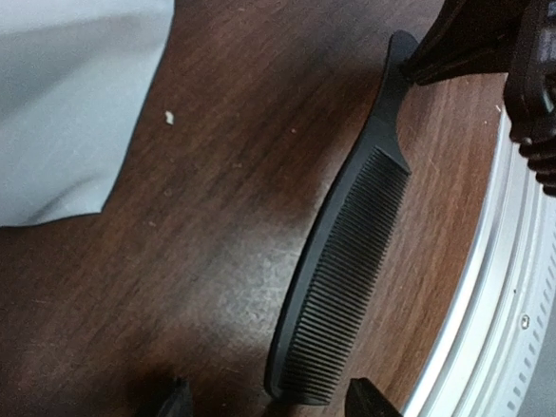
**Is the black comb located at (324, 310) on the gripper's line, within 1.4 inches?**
Yes

